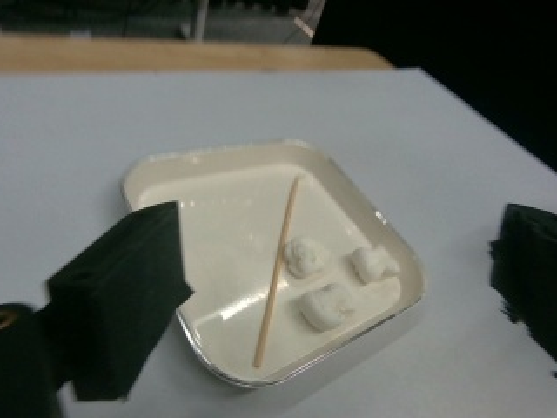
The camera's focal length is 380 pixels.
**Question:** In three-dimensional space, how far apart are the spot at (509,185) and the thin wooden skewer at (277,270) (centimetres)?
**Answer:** 30.1

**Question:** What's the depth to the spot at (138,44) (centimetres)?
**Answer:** 40.1

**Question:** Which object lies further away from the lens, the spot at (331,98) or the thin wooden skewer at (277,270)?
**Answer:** spot at (331,98)

